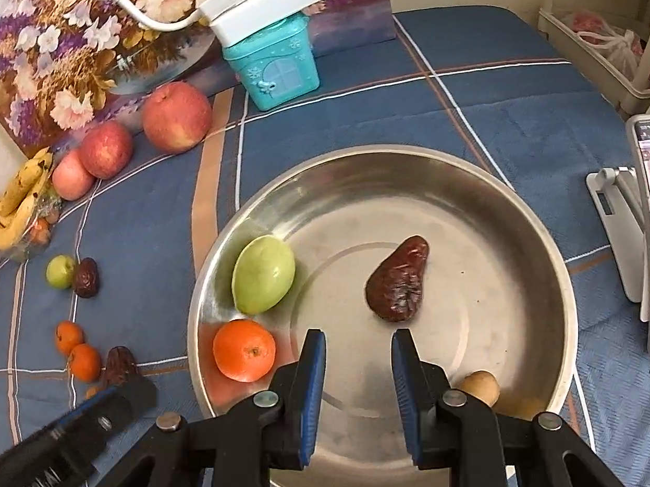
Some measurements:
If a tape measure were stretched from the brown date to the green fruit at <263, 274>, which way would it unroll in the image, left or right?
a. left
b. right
a. left
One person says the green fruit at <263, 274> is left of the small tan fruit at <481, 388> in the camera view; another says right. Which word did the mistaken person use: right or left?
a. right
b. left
a. right
